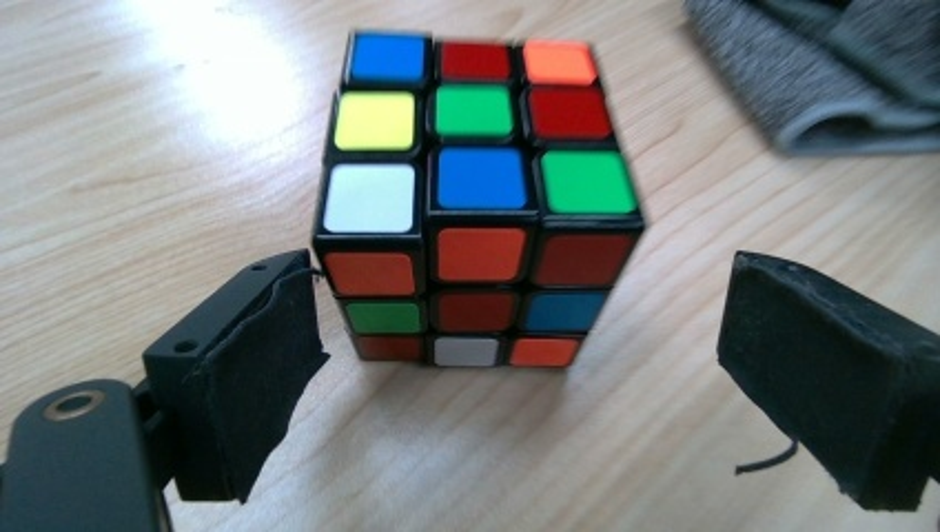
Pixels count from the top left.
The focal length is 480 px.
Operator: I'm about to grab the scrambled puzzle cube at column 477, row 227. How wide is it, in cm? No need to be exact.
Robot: 5 centimetres wide.
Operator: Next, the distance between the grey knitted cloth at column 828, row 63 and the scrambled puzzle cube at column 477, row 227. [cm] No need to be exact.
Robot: 17 centimetres
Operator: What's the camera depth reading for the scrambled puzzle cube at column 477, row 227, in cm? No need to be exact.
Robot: Estimated at 8 centimetres.
